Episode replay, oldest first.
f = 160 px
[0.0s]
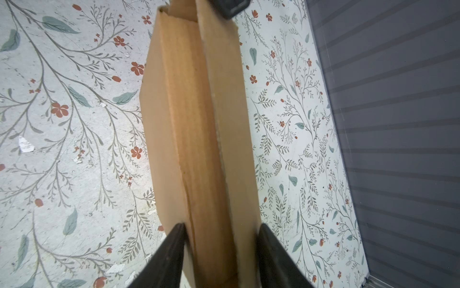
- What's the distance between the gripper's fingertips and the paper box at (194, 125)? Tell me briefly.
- Looks like 6.0 cm.
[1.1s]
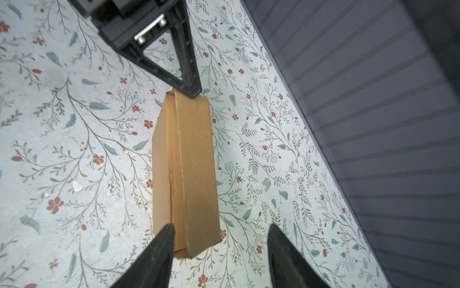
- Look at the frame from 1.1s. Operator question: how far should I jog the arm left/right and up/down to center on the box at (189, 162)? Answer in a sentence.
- Jog 2.8 cm to the left and 0.1 cm up.
